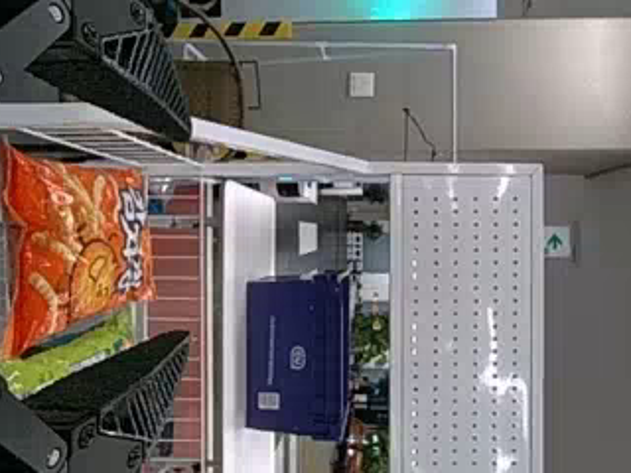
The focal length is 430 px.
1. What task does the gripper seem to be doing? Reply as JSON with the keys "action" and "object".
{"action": "pick up", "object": "snack bag"}
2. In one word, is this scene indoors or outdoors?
Indoors
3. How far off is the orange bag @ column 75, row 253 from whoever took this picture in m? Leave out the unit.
0.40
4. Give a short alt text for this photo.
Robot gripper near packaged snacks
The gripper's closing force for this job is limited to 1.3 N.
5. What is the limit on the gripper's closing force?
The closing force is limited to 1.3 N.
